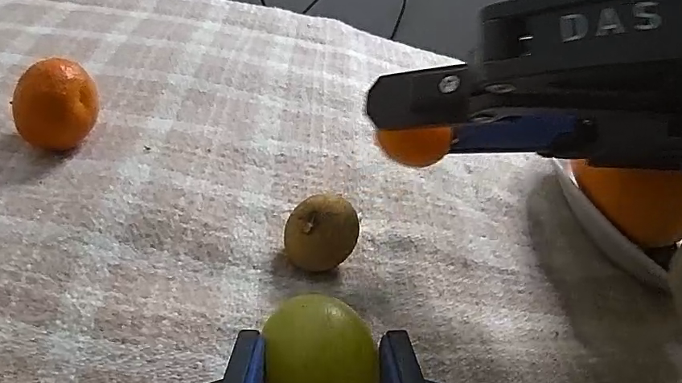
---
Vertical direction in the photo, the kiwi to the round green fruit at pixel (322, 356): down.
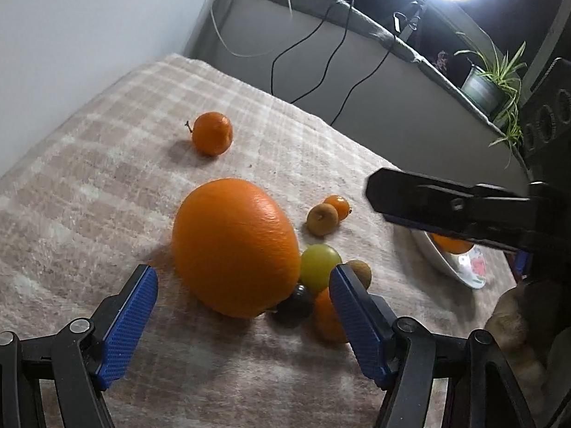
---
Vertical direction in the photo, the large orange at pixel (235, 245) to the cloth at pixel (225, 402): down.
